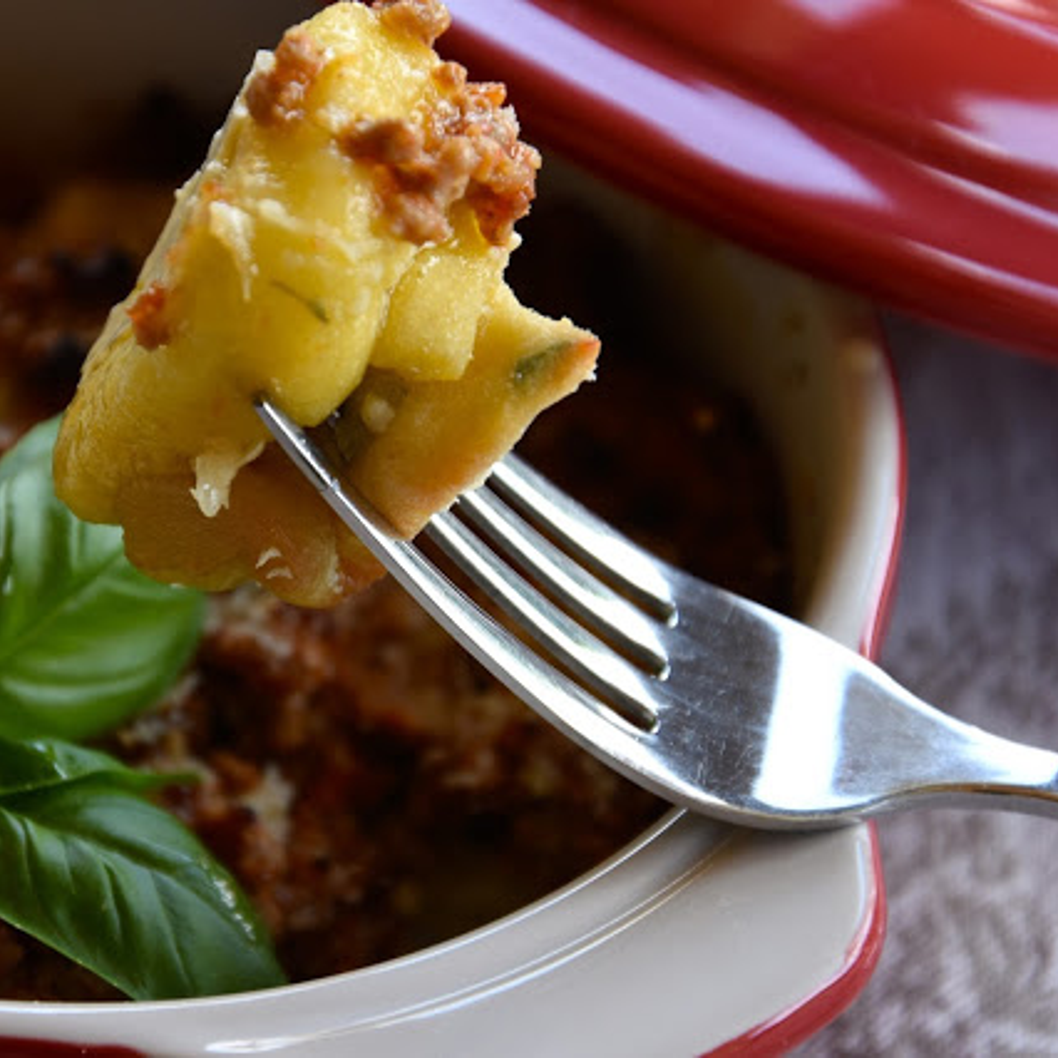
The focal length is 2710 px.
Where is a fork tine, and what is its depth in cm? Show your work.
Pixel: (475, 622)
Opposite edges: (257, 408), (659, 791)
Apparent size = sqrt((659 - 257)^2 + (791 - 408)^2) = 555 px
Physical size: about 5.8 cm
Distance from the camera = focal length * physical size / apparent size = 2710 * 5.8 / 555 = 28.3 cm
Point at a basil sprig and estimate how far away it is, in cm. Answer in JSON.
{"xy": [16, 723], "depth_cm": 29.9}
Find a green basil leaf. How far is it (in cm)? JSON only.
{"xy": [103, 885], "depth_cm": 28.1}
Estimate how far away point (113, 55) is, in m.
0.38
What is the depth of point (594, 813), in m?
0.32
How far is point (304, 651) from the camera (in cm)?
32.5
